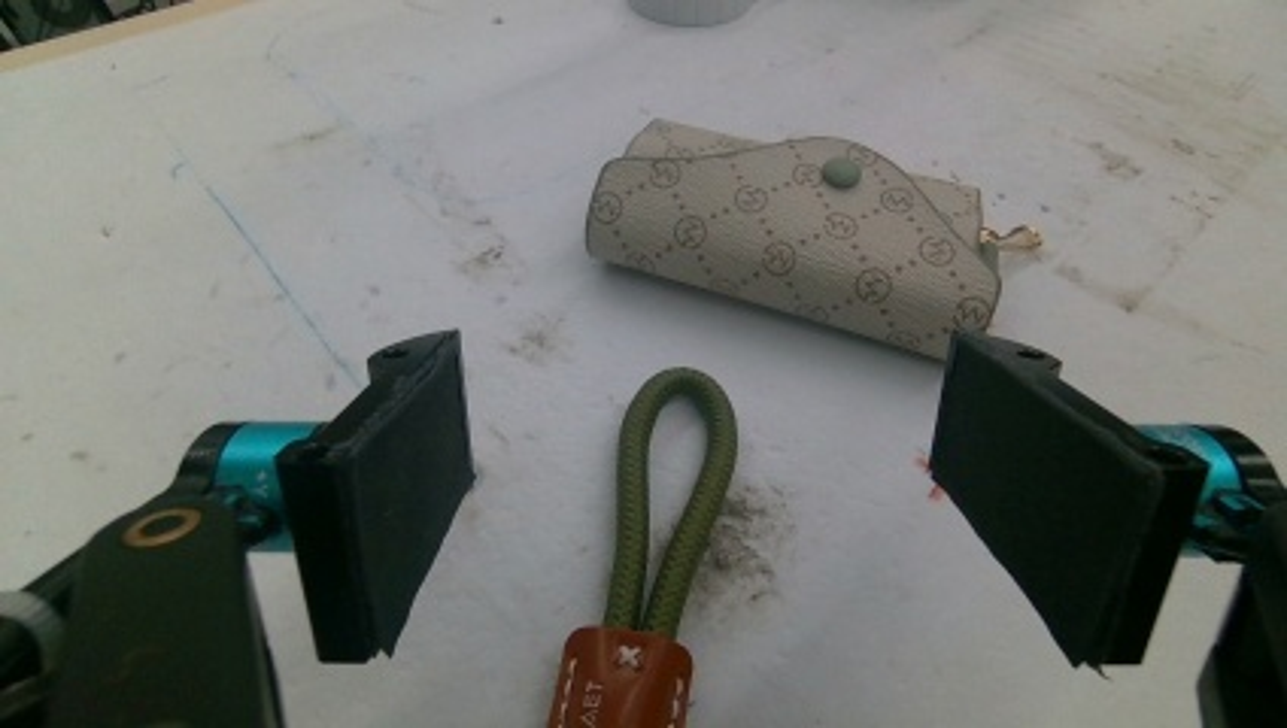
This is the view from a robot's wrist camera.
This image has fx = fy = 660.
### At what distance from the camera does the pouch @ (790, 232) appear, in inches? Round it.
Around 7in.

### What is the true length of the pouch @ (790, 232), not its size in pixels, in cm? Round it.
Around 11cm.

